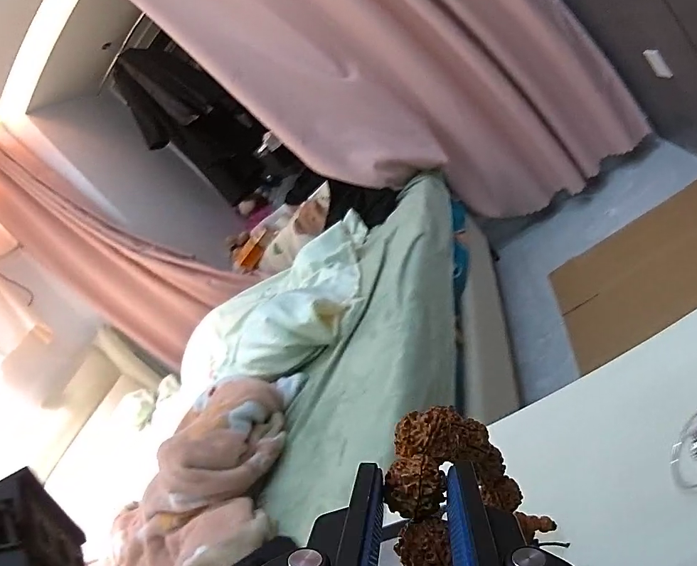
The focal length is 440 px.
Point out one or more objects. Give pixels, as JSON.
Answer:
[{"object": "bracelet", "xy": [442, 503]}]

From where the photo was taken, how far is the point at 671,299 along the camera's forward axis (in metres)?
0.79

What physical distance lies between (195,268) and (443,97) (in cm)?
130.4

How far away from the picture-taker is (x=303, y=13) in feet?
4.53

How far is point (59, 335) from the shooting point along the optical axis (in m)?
2.16

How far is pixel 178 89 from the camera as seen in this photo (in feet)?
6.50

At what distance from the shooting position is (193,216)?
7.883 feet

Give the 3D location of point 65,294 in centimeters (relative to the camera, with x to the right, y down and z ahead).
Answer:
(-179.0, -2.2, 234.9)

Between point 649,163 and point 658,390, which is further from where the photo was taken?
point 649,163

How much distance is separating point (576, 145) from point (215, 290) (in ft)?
5.34

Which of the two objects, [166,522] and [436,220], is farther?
[436,220]

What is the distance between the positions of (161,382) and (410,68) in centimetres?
196.3

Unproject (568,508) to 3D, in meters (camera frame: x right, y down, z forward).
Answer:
(0.137, 0.139, 0.223)

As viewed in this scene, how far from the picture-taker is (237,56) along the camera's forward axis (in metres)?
1.41

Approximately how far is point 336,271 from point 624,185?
3.428 ft

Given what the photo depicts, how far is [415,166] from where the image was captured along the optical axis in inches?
57.90

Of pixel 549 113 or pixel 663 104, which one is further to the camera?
pixel 549 113

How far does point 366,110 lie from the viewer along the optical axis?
4.785 ft
